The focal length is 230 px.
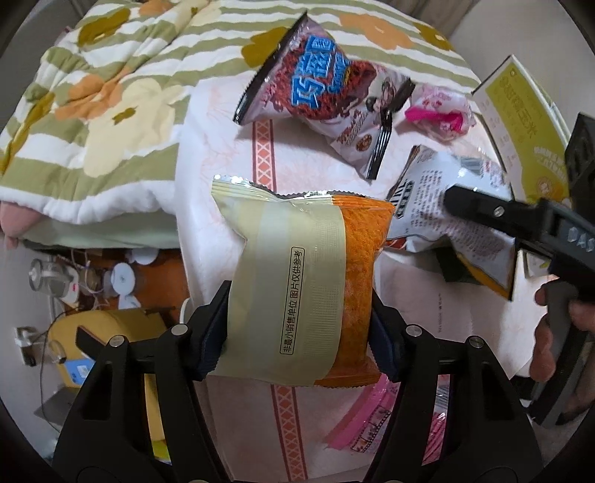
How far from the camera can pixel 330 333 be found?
8.4cm

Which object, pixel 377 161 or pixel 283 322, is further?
pixel 377 161

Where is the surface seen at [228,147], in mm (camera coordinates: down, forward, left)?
(-66, 174, 58)

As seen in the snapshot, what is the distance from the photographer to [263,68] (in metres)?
0.143

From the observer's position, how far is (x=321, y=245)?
90 mm

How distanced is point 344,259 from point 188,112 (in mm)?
188

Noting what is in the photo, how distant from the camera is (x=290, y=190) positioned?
6.80 inches

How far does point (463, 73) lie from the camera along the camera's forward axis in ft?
1.911

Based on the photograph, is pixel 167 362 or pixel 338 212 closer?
pixel 167 362

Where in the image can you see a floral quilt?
[93, 93]

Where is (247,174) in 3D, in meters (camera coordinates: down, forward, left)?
(-0.041, 0.171, 0.039)

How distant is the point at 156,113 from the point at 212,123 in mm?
299

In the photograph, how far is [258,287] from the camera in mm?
83

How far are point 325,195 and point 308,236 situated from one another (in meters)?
0.035

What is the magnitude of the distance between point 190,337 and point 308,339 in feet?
0.146

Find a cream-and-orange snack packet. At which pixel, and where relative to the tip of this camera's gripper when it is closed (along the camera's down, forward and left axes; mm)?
[298, 260], offset (-22, -44, 0)

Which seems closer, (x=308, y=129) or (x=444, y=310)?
(x=444, y=310)

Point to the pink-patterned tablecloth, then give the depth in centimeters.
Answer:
[223, 149], 17.3 centimeters

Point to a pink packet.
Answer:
[364, 420]

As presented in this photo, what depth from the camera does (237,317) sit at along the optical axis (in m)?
0.082

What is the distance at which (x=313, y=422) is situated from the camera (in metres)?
0.131
